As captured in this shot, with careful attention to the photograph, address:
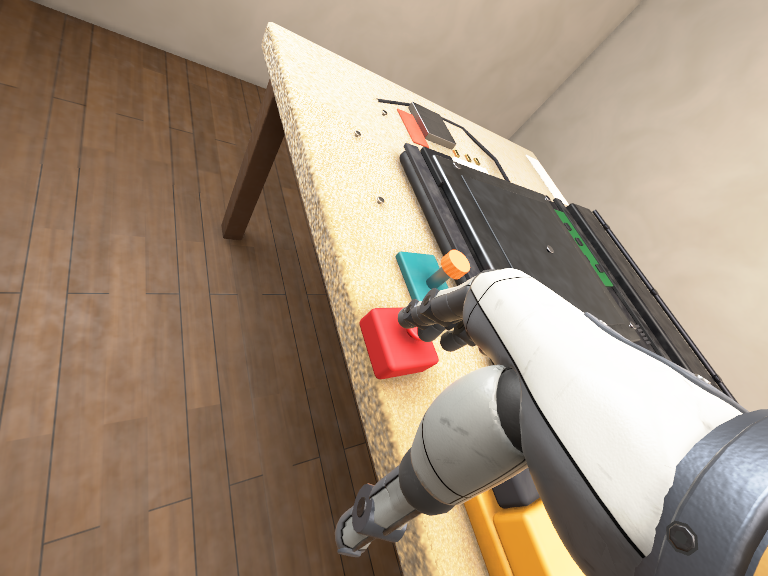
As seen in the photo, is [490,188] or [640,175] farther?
[640,175]

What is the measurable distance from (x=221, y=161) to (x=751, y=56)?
2832mm

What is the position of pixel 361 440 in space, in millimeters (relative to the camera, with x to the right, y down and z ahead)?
(-79, 534, 1192)

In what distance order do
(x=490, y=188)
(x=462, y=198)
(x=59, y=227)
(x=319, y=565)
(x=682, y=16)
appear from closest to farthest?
1. (x=462, y=198)
2. (x=490, y=188)
3. (x=319, y=565)
4. (x=59, y=227)
5. (x=682, y=16)

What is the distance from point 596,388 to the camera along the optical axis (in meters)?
0.07

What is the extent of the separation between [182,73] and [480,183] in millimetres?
1694

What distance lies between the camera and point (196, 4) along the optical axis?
62.21 inches

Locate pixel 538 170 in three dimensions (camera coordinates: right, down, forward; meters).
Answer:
(0.655, -0.498, 1.442)

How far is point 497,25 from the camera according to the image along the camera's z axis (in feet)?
6.88

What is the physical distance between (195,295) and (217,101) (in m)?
1.14

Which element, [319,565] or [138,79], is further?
[138,79]

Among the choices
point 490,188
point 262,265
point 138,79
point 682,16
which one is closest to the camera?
point 490,188

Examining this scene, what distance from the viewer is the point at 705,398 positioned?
2.59 inches

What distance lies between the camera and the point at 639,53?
2256mm

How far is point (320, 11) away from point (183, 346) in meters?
1.78

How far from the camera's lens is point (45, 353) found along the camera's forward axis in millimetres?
859

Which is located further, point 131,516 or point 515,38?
point 515,38

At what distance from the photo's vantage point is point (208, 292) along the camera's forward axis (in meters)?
1.17

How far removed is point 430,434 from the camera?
0.10 metres

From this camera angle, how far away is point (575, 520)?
0.07 meters

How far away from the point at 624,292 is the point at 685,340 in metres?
0.25

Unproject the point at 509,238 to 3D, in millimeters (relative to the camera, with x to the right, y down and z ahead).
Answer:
(281, -111, 761)

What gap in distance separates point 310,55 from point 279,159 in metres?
0.95
